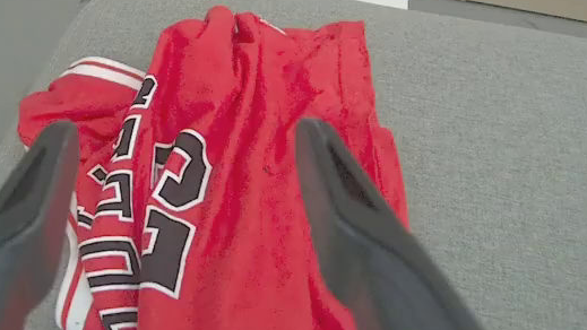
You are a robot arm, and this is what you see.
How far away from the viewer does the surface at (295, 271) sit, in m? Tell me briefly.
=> From the lens, the surface at (295, 271) is about 0.288 m away.
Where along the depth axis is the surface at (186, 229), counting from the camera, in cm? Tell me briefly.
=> The surface at (186, 229) has a depth from the camera of 28.1 cm.
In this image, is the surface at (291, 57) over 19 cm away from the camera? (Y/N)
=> Y
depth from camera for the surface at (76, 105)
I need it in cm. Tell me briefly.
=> From where the picture was taken, the surface at (76, 105) is about 32.8 cm away.
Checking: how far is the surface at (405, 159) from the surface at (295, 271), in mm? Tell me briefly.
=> Going straight from the surface at (405, 159) to the surface at (295, 271) covers 114 mm.
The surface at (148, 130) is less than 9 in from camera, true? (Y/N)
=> N
